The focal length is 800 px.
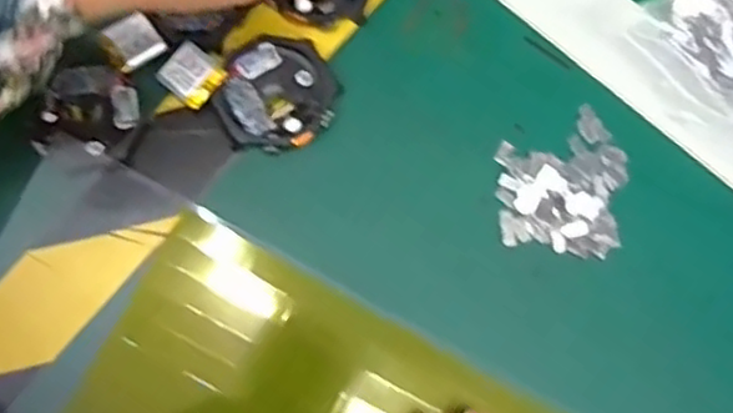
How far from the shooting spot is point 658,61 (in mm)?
351

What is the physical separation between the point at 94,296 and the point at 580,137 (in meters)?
0.222

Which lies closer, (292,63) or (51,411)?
(51,411)

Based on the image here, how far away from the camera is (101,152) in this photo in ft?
1.107

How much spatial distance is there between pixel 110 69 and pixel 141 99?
18mm

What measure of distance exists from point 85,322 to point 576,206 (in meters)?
0.215

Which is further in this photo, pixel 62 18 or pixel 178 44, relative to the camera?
pixel 178 44

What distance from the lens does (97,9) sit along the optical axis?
0.878ft

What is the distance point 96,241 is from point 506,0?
8.19 inches

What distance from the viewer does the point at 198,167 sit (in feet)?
1.132

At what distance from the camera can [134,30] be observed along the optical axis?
1.112 feet

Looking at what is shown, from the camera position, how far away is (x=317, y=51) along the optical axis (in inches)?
14.05

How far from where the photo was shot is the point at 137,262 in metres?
0.334

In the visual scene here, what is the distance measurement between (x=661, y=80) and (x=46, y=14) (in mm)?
249

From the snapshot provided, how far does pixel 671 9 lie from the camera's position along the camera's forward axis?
0.372m

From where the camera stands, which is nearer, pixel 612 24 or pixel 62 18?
pixel 62 18

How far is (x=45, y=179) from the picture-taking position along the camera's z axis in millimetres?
330

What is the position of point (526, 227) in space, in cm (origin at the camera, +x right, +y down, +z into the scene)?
(6.9, 0.9, 35.3)

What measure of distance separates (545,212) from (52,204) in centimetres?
21.1

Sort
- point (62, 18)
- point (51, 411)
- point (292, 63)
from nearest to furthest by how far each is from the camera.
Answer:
point (62, 18), point (51, 411), point (292, 63)

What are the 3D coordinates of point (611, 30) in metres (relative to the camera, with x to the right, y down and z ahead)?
(0.106, -0.076, 0.356)

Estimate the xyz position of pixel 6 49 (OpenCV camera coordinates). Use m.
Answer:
(-0.117, -0.051, 0.252)

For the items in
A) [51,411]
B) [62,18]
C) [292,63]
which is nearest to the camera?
[62,18]
